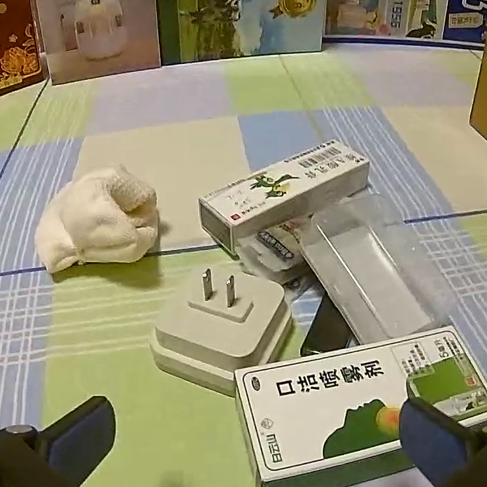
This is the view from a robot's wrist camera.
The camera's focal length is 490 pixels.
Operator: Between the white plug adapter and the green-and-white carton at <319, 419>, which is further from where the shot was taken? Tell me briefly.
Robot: The more distant is the white plug adapter.
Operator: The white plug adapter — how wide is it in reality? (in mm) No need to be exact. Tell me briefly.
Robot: roughly 62 millimeters
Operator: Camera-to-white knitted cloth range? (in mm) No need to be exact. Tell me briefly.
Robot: It's 266 millimeters away.
